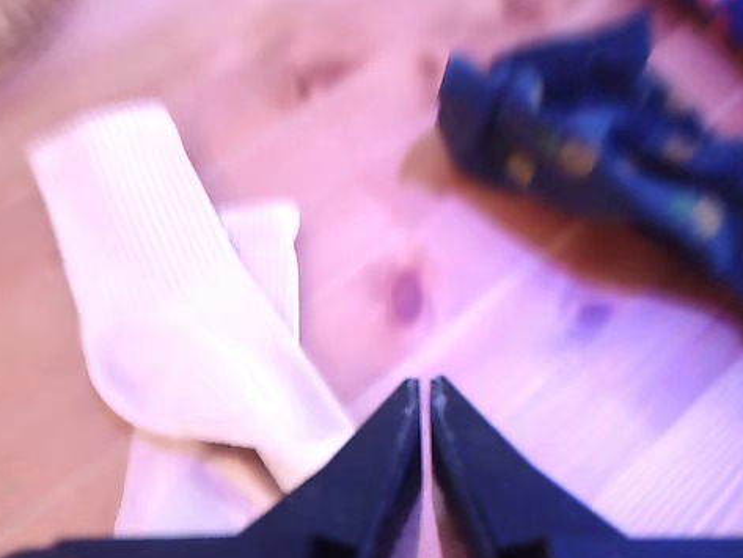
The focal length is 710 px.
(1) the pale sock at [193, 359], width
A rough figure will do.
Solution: Maybe 0.07 m.
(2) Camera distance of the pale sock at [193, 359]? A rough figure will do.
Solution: Roughly 0.28 m from the viewpoint.
